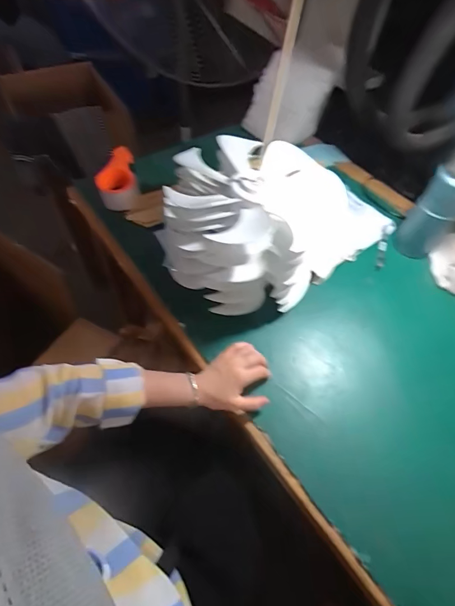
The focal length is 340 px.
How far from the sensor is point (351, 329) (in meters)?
0.647

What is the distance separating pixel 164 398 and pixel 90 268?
67.7 cm

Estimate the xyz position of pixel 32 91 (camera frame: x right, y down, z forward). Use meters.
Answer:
(-0.651, -0.705, 1.138)

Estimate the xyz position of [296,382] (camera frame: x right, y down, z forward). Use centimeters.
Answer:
(11.5, 13.4, 57.3)

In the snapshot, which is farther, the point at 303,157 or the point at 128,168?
the point at 128,168

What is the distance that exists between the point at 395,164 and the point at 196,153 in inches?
37.05

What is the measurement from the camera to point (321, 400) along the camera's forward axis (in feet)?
1.848

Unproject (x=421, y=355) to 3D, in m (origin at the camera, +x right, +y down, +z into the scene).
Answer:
(0.363, 0.098, 0.637)

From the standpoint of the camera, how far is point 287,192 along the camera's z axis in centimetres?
59.1

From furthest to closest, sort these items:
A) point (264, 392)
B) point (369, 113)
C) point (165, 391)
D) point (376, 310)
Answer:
point (369, 113) → point (376, 310) → point (264, 392) → point (165, 391)

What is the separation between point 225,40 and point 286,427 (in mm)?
923

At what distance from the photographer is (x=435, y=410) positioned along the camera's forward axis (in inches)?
23.31

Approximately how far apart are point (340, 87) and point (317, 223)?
1.727 ft

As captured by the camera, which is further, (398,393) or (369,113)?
(369,113)

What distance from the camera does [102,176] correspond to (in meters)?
0.732

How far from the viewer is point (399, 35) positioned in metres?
0.803

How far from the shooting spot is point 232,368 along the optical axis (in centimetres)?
53.1

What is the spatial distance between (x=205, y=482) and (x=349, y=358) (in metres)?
0.324

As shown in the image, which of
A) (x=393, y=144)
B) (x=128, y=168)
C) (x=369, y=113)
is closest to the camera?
(x=128, y=168)

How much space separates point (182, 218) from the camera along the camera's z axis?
1.789ft

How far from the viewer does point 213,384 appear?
52.0 cm

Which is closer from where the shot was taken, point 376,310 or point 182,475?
point 182,475

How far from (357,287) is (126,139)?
84.8 centimetres
